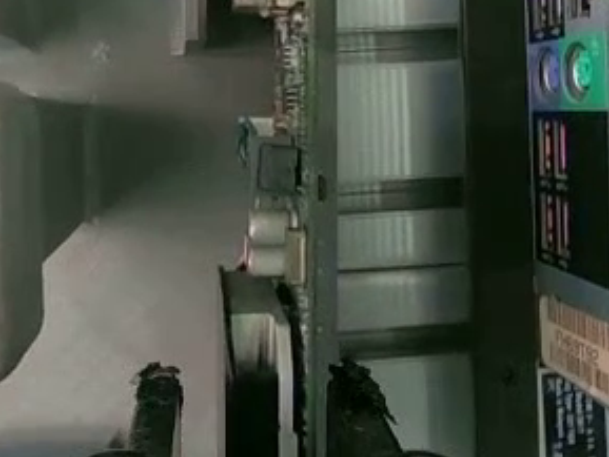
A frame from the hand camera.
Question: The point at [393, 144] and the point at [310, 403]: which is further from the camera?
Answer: the point at [393, 144]

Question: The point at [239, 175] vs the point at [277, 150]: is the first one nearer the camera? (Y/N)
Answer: N

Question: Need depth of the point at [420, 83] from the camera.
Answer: roughly 22.1 centimetres

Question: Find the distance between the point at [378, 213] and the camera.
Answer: roughly 22.5 centimetres

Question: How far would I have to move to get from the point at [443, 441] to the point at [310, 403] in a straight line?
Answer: roughly 10.0 centimetres

